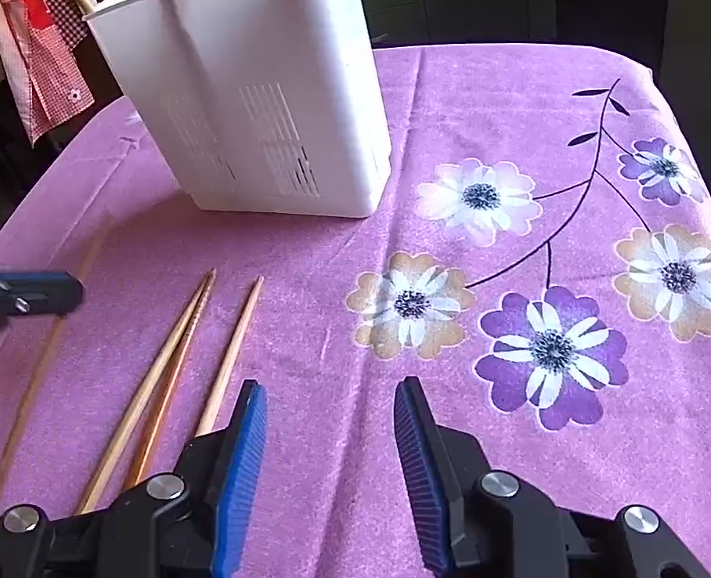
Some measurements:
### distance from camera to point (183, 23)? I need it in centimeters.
Point (183, 23) sits about 19.4 cm away.

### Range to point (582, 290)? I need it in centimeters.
It's 22.2 cm away.

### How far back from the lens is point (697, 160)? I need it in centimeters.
Close to 80.3 cm.

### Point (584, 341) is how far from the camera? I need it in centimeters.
The depth is 20.5 cm.

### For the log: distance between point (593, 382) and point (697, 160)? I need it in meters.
approx 0.922 m

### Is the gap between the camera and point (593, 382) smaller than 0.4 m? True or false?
true

